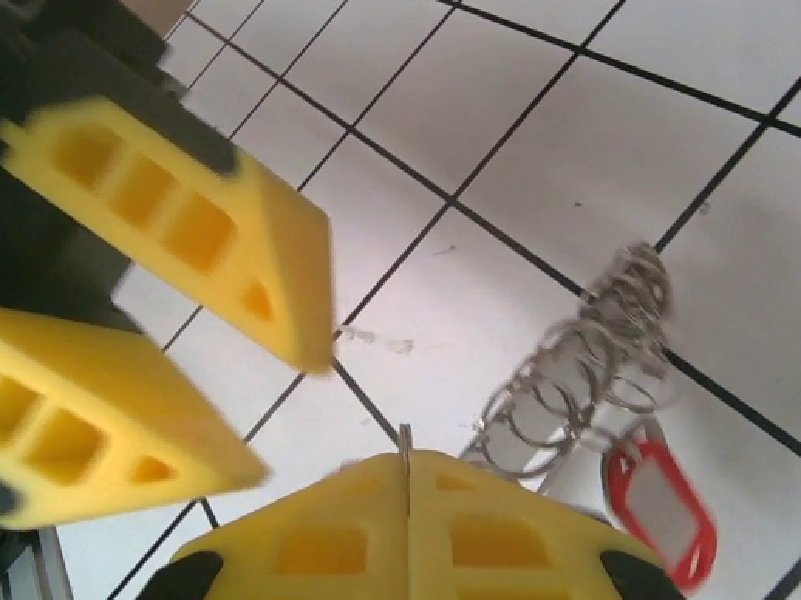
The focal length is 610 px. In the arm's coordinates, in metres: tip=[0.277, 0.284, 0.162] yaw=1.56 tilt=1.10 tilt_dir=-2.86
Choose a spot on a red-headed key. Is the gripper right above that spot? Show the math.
Red-headed key: at (659, 506)
Where the gripper would land: (629, 566)
Error right in the image ≈ 0.014 m
Error up in the image ≈ 0.017 m
Image right, in the arm's axes = (cos(yaw), sin(yaw)) = (cos(1.56), sin(1.56)) = (0.011, 1.000)
Image up, in the arm's axes = (-sin(yaw), cos(yaw)) = (-1.000, 0.011)
Move = error right × image right + error up × image up = 0.014 × (0.011, 1.000) + 0.017 × (-1.000, 0.011) = (-0.017, 0.014) m
Target = tip + move = (0.277, 0.284) + (-0.017, 0.014) = (0.260, 0.298) m
Length of the move = √((-0.017)² + 0.014²) = 0.022 m
Lined up (within 0.02 m)? 0.022 ≥ 0.02, so no
